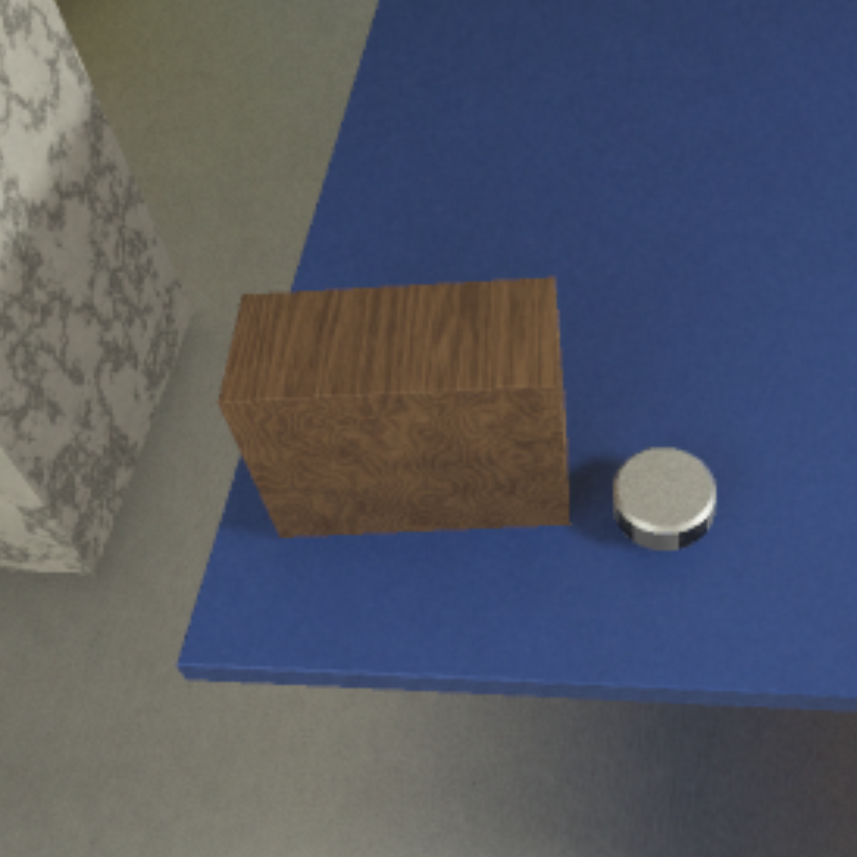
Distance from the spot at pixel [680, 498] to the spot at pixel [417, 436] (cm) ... 22 cm
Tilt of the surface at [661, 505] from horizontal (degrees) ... 0 degrees
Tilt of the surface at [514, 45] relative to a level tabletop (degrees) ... 0 degrees
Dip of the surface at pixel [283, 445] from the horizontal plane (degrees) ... 90 degrees
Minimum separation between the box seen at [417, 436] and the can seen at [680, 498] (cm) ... 4 cm
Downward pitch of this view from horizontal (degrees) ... 52 degrees
